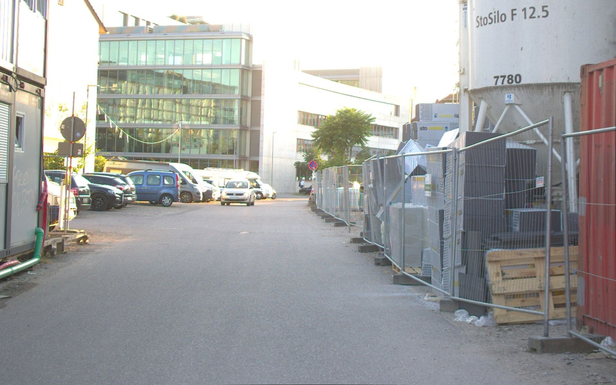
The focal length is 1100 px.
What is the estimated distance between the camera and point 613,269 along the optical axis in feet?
33.0

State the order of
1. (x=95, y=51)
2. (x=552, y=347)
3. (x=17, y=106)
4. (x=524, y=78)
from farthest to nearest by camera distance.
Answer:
1. (x=95, y=51)
2. (x=17, y=106)
3. (x=524, y=78)
4. (x=552, y=347)

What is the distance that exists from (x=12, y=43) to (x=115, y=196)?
94.4 feet

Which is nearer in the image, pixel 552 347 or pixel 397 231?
pixel 552 347

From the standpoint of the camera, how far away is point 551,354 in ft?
35.2

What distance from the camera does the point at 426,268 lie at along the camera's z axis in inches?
697

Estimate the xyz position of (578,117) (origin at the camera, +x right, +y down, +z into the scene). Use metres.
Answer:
(3.49, -0.91, 14.08)

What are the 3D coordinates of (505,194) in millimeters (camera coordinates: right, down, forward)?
(2340, 68, 12885)

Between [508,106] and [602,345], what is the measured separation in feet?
16.5

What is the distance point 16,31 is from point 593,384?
1070 centimetres

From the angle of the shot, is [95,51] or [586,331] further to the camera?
[95,51]

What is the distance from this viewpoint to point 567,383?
29.3ft

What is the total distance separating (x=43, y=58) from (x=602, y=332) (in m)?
11.5

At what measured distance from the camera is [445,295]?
48.2 ft

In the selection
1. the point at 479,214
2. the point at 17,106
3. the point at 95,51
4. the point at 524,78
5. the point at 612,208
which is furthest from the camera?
the point at 95,51

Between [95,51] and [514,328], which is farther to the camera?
[95,51]

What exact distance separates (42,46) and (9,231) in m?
3.48

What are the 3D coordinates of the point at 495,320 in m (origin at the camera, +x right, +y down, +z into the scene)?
(2.01, 1.39, 11.66)

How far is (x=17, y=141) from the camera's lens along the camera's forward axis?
57.5 ft

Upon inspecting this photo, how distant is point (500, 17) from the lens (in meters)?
14.5

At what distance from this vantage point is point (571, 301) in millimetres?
11700

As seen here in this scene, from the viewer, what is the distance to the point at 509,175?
12.9 metres

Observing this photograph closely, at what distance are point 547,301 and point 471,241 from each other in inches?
58.9
